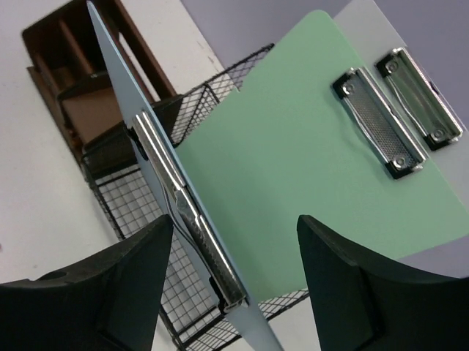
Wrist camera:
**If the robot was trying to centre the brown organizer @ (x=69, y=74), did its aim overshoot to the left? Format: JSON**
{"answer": "no"}

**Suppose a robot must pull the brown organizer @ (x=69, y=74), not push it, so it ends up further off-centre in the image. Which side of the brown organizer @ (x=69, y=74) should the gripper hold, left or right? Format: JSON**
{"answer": "left"}

